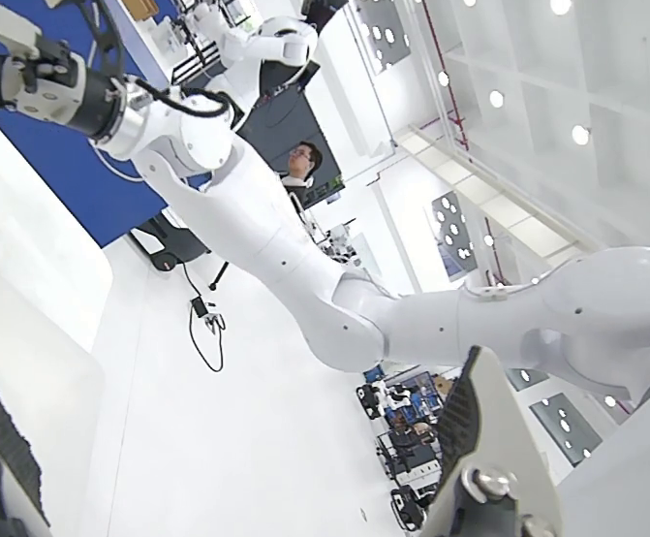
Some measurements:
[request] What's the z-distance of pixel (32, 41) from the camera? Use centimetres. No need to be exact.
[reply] 33 cm
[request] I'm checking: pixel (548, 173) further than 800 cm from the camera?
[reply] No
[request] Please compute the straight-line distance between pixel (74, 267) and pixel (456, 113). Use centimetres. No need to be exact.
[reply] 689 cm
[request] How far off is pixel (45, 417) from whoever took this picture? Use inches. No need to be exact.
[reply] 15 in
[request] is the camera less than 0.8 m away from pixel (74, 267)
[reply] Yes
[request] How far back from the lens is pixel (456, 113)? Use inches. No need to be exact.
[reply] 270 in
